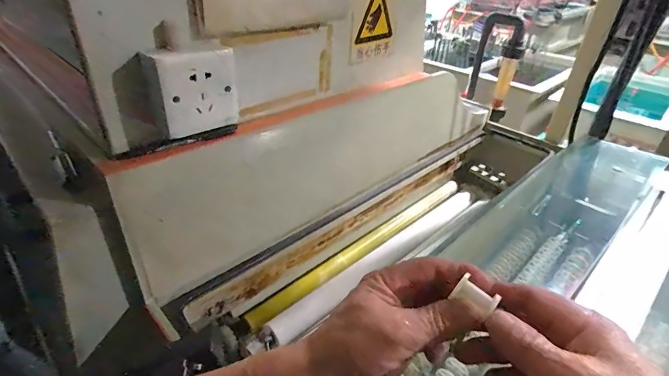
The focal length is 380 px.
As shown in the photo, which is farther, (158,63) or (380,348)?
(158,63)

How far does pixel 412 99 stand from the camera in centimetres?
74.2

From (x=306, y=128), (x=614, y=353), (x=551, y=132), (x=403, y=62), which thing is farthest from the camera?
(x=551, y=132)

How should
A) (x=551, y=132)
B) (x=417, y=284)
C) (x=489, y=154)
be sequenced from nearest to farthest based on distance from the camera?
1. (x=417, y=284)
2. (x=551, y=132)
3. (x=489, y=154)

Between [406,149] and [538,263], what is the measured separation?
0.385 metres

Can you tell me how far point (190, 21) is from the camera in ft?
1.346

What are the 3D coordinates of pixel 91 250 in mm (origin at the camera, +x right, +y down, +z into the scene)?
(-277, 71, 429)

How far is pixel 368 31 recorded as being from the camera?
2.044 feet

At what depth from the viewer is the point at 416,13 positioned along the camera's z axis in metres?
0.686

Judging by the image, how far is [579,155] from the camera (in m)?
0.921

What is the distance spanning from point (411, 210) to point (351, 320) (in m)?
0.720

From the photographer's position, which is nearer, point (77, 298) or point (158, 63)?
point (158, 63)

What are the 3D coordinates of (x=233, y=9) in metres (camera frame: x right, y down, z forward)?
(-0.114, -0.201, 0.424)

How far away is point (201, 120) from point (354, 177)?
344 mm

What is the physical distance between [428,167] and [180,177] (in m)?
0.605

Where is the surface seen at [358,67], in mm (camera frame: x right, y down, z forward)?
(40, -205, 641)

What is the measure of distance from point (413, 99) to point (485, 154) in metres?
0.486

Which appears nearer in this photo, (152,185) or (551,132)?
(152,185)

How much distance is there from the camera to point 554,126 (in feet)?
3.180

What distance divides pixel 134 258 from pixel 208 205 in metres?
0.107

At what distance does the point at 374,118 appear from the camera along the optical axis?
0.691 metres

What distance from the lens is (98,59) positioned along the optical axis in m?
0.400

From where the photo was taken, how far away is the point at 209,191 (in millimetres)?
494
